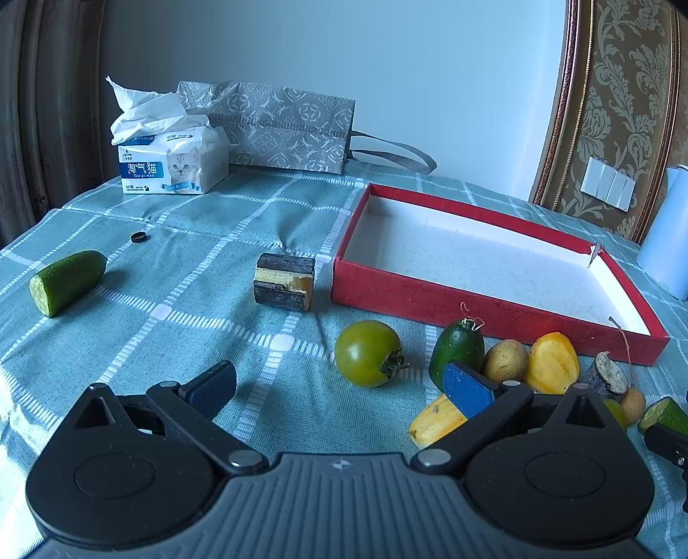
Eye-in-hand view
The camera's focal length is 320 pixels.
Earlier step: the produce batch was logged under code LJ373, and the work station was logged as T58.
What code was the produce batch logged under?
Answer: The produce batch was logged under code LJ373.
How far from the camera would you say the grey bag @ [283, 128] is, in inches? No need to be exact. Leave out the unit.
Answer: 17
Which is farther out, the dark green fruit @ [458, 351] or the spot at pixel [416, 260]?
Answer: spot at pixel [416, 260]
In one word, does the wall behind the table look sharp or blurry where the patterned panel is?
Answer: Sharp
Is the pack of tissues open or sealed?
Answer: Open, with a tissue sticking out
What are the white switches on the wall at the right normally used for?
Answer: Turning lights on and off
